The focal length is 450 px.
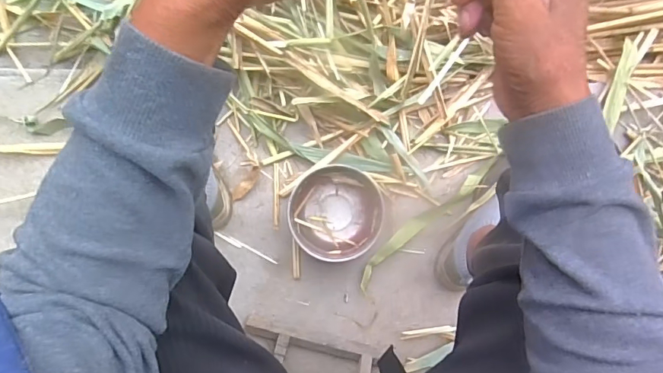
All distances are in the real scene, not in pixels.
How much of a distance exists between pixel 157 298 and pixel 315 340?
0.58m

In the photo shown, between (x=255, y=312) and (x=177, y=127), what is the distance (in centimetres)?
63.6

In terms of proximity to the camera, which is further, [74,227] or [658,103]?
[658,103]

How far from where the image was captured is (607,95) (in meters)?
0.82

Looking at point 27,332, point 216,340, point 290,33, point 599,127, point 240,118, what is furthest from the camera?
point 240,118

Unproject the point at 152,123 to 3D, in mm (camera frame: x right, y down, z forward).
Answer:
(-95, -33, 244)

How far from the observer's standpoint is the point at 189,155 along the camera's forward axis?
26.9cm

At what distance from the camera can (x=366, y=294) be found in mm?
821

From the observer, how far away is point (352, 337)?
2.751 feet

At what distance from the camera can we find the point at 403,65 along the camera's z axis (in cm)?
77.3

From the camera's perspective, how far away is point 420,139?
0.80 metres

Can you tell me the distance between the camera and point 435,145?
0.82 meters

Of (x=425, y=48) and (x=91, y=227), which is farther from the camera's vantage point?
(x=425, y=48)

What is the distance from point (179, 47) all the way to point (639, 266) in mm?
303

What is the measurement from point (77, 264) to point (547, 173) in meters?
0.29

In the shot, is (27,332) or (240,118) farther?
(240,118)

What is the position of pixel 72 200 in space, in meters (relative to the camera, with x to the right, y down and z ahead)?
(-0.142, 0.008, 0.251)

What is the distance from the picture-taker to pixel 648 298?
10.87 inches

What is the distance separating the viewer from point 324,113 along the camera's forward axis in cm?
81.8

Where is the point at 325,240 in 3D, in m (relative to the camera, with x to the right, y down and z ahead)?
(-0.010, 0.097, 0.795)

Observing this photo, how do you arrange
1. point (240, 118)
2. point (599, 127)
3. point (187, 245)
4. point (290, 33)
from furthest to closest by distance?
point (240, 118) > point (290, 33) > point (187, 245) > point (599, 127)

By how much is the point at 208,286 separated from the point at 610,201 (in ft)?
1.08

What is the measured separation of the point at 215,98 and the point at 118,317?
0.466ft
